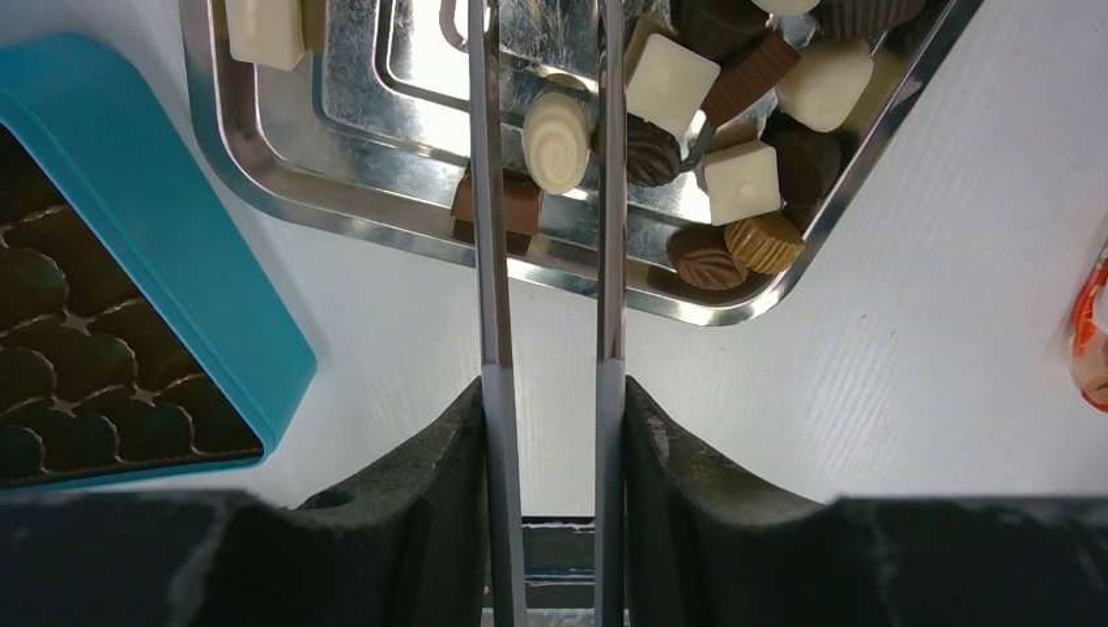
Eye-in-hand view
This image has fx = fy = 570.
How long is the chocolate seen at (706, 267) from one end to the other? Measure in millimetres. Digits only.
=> 33
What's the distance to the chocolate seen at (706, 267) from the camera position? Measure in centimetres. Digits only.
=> 24.5
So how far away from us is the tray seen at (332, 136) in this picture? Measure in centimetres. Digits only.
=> 22.8
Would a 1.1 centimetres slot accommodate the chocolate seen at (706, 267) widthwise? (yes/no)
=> No
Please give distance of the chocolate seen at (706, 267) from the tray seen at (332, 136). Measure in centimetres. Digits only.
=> 16.5
